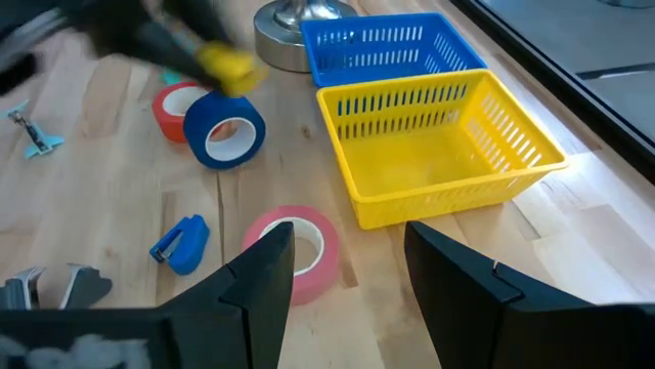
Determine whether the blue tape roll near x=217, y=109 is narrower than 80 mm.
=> yes
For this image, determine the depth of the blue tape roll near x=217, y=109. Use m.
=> 0.246 m
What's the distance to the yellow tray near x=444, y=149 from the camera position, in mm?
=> 303 mm
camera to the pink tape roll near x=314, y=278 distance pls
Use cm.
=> 20.1 cm
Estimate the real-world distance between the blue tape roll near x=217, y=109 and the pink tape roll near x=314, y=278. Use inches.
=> 5.6 in
